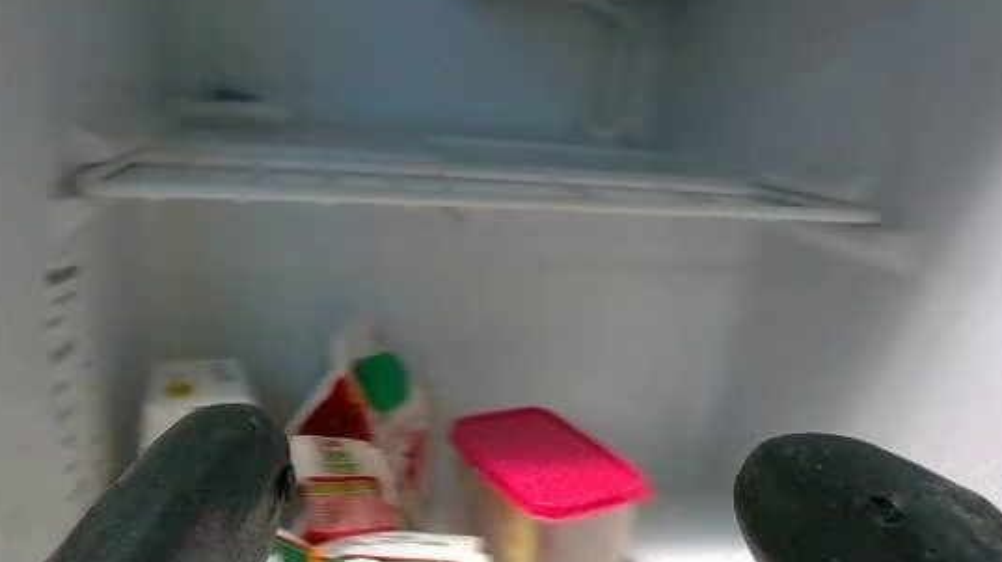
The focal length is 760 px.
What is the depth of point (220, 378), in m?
0.339
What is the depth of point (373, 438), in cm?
34.1
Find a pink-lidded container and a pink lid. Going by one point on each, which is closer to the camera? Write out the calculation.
Pink-lidded container: at (552, 501), depth: about 32.4 cm
Pink lid: at (528, 451), depth: about 36.3 cm
Depths: 32.4 < 36.3
Closer: pink-lidded container
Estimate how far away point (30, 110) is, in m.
0.238
